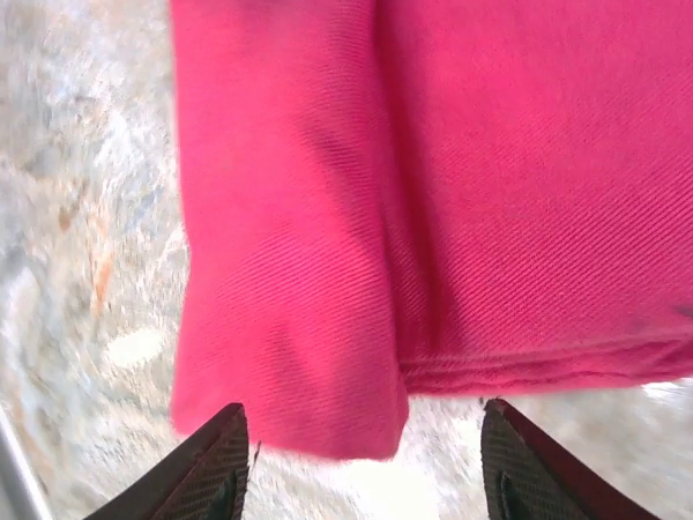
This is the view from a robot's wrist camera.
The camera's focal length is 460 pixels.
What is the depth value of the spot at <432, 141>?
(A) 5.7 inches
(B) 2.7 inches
A
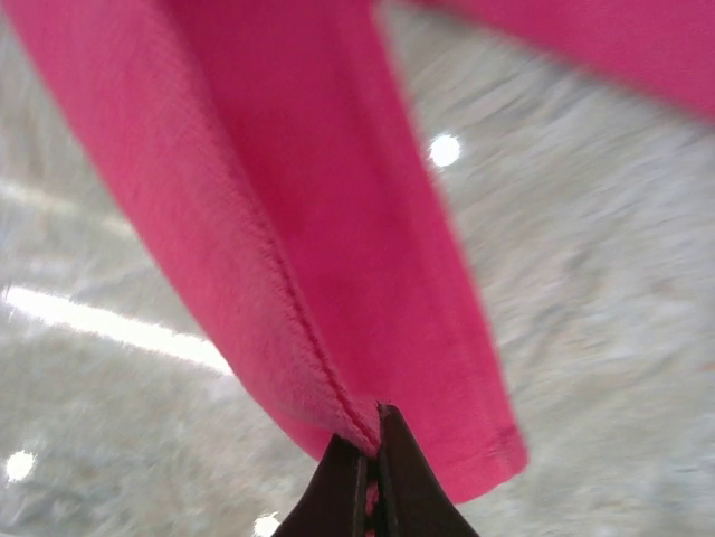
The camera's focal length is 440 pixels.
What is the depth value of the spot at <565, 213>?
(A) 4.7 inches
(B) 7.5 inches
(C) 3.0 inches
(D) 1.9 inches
B
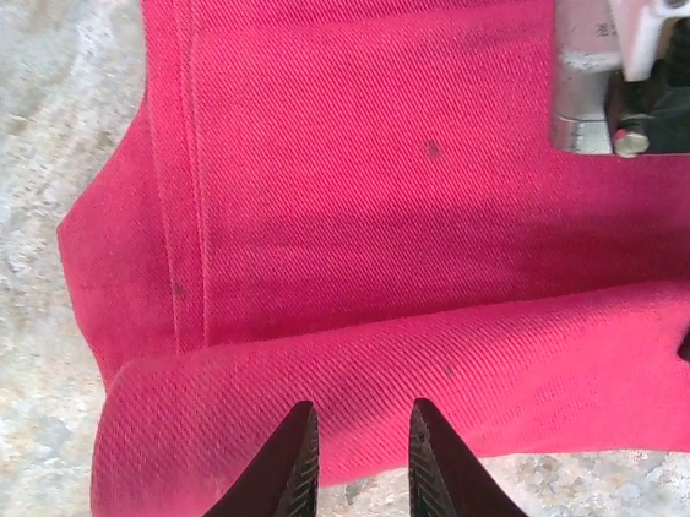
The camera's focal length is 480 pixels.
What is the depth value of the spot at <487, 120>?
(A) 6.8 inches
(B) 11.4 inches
A
